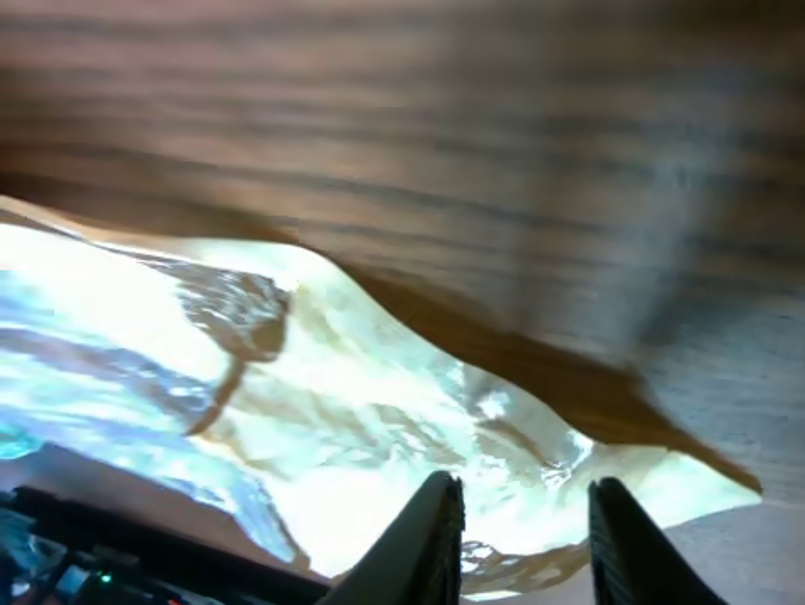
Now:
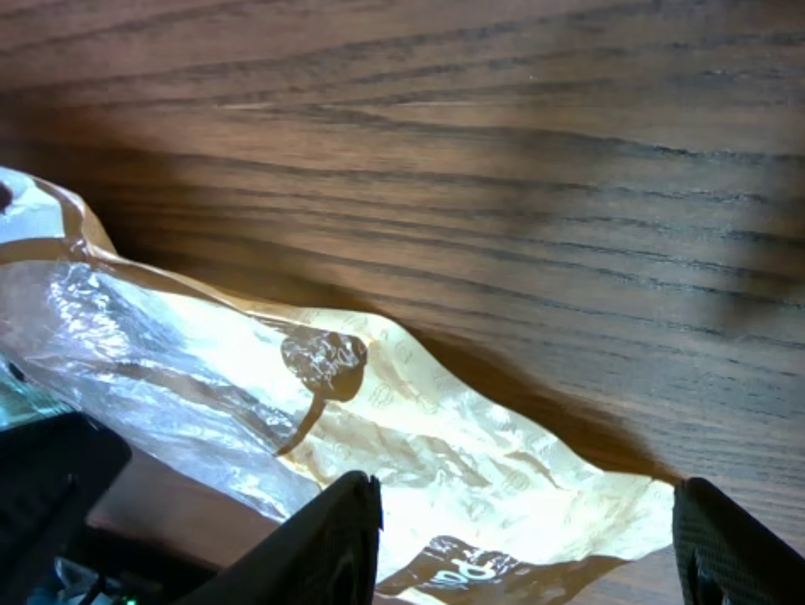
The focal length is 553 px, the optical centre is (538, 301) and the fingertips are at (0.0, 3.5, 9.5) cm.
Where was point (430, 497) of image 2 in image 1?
[386, 479]
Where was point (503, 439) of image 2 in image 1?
[473, 404]
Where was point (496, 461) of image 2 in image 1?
[467, 432]
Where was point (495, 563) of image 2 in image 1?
[475, 555]
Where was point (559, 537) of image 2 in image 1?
[552, 523]
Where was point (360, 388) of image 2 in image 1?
[286, 345]
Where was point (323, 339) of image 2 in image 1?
[228, 282]
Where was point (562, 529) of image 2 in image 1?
[556, 513]
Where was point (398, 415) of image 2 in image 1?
[337, 378]
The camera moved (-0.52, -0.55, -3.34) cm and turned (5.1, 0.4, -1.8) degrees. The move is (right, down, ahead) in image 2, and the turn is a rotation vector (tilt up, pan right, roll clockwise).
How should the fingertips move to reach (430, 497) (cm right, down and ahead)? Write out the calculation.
In image 1: (386, 479)
Lens distortion: small
Corrected for the turn = (386, 479) rotated by (-5.1, -0.4, 1.8) degrees = (370, 530)
Parallax in x = 370 − 430 = -60 px
Pixels from centre = 370 − 538 = -168 px
Depth = (focal length × move right − pixels from centre × move ahead) / parallax = (553 × (-0.52) − (-168) × (-3.34)) / (-60) = (-287.56 − 561.12) / (-60) = -848.68 / (-60) = 14.1 cm
Right of the camera = (x − centre x) × depth / focal length = (430 − 538) × 14.1 / 553 = -2.8 cm
Down from the camera = (y − centre y) × depth / focal length = (497 − 301) × 14.1 / 553 = 5.0 cm
From the fingertips = (right, down, depth) − fingertips = (-2.8, 5.0, 14.1) − (0.0, 3.5, 9.5) = (-2.8, 1.5, 4.6) cm
Between the fingers? no
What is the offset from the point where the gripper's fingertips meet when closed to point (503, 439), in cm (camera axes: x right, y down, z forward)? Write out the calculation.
In image 1: (473, 404)
Lens distortion: small
Corrected for the turn = (473, 404) rotated by (-5.1, -0.4, 1.8) degrees = (464, 454)
Parallax in x = 464 − 503 = -39 px
Pixels from centre = 464 − 538 = -74 px
Depth = (focal length × move right − pixels from centre × move ahead) / parallax = (553 × (-0.52) − (-74) × (-3.34)) / (-39) = (-287.56 − 247.16) / (-39) = -534.72 / (-39) = 13.7 cm
Right of the camera = (x − centre x) × depth / focal length = (503 − 538) × 13.7 / 553 = -0.9 cm
Down from the camera = (y − centre y) × depth / focal length = (439 − 301) × 13.7 / 553 = 3.4 cm
From the fingertips = (right, down, depth) − fingertips = (-0.9, 3.4, 13.7) − (0.0, 3.5, 9.5) = (-0.9, -0.1, 4.2) cm
Between the fingers? no
